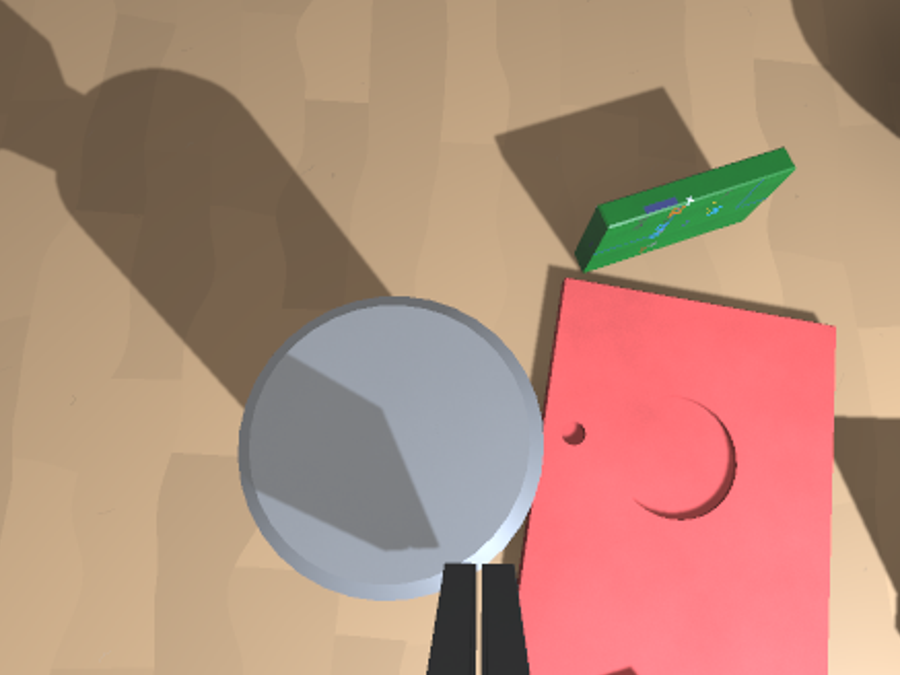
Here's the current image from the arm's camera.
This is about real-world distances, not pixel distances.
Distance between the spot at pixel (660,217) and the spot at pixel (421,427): 150 millimetres
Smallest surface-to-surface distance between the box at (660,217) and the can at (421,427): 80 millimetres
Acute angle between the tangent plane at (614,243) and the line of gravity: 0 deg
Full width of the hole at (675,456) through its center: 53 millimetres
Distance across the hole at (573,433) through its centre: 10 millimetres
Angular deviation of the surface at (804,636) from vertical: 90 deg
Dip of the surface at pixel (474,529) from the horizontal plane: 0 deg
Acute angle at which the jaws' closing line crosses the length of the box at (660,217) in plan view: 20 deg
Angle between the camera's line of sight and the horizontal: 73 deg
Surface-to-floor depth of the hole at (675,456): 3 millimetres
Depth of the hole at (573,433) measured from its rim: 4 millimetres
